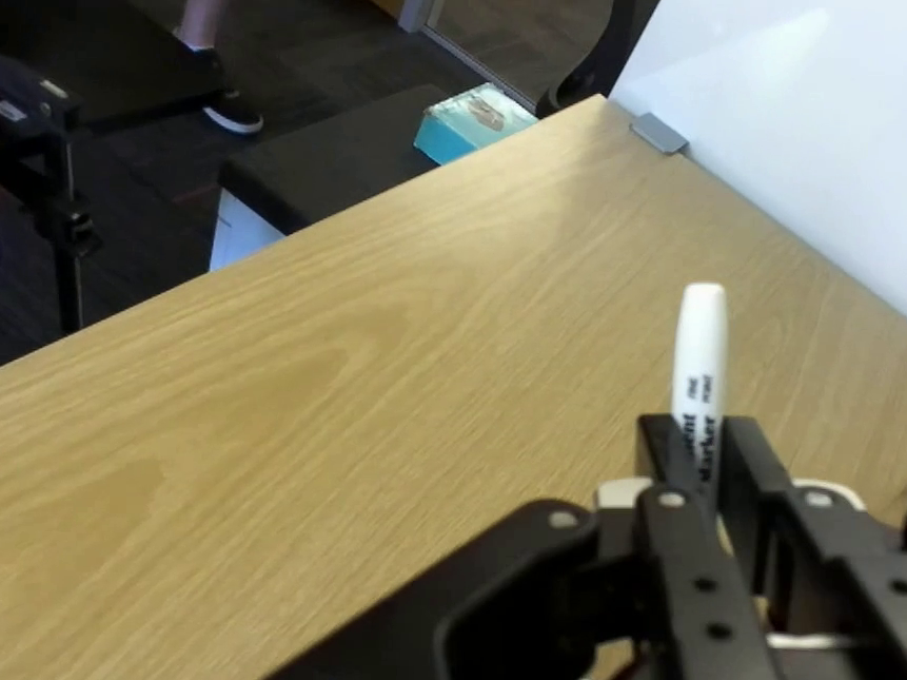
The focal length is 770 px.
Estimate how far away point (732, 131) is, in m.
0.850
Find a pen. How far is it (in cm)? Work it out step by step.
Pixel: (700, 354)
Edges: (672, 378), (724, 381)
Size in the image = sqrt((724 - 672)^2 + (381 - 378)^2) = 52 px
Actual size ≈ 1.1 cm
Distance from the camera = focal length * actual size / size in the image = 770 * 1.1 / 52 = 16.3 cm
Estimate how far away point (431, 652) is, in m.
0.091
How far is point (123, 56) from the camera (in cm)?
59.1
